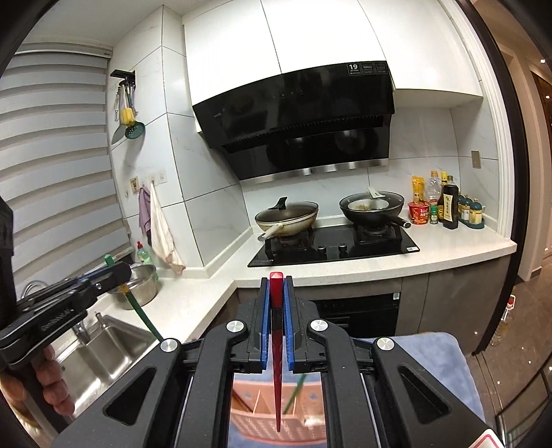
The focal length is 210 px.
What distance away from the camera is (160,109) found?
28.19 inches

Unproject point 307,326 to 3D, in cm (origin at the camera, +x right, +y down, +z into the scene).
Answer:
(1.2, 3.7, 7.8)

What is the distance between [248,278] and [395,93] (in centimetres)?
104.0

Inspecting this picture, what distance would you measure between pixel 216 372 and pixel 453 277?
95.5cm

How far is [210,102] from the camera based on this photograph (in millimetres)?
821

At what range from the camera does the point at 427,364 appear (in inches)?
12.95

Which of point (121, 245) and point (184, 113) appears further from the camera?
point (121, 245)

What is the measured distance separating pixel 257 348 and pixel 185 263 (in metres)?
0.970

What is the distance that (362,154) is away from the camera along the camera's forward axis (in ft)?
3.395

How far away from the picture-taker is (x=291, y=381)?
0.409 metres

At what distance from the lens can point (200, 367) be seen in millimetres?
54

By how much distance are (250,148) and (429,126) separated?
43.24 inches

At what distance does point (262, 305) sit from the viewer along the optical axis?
0.308 feet

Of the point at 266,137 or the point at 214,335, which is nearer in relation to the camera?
the point at 214,335

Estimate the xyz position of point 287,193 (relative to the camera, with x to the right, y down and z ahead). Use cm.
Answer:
(6.1, -23.5, 131.3)

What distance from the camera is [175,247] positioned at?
3.013ft

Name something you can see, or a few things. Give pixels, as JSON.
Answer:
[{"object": "red chopstick", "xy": [276, 344]}]
